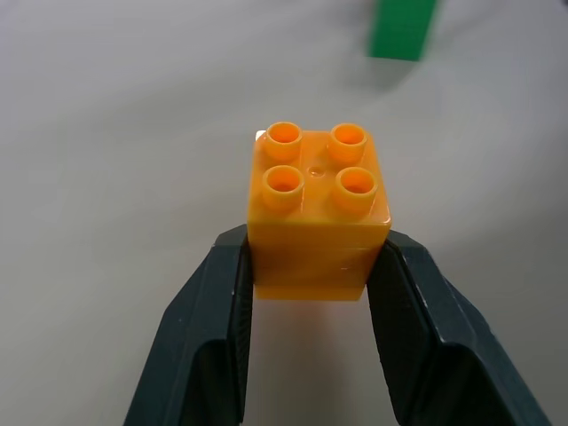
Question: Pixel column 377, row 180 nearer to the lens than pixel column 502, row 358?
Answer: no

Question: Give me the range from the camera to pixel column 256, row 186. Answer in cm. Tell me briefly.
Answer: The camera is 8.4 centimeters from pixel column 256, row 186.

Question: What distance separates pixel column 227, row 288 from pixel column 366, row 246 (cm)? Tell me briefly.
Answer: Looks like 3.5 centimeters.

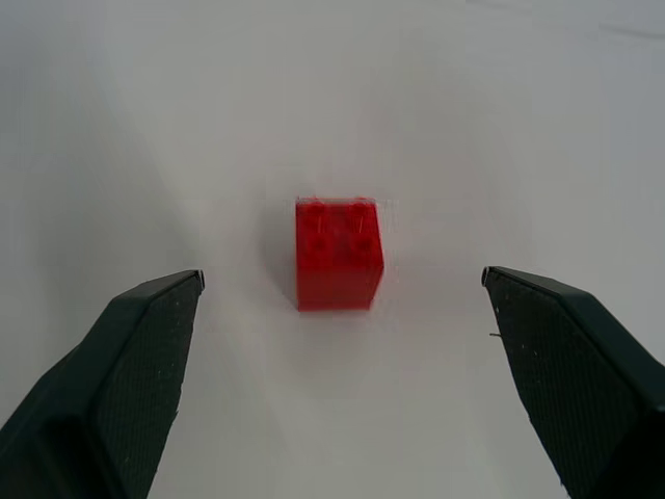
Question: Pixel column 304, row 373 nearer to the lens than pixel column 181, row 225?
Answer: yes

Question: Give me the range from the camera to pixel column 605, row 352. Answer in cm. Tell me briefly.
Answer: The camera is 6.2 centimeters from pixel column 605, row 352.

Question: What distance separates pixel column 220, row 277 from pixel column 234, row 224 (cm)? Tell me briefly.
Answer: Looks like 2.9 centimeters.

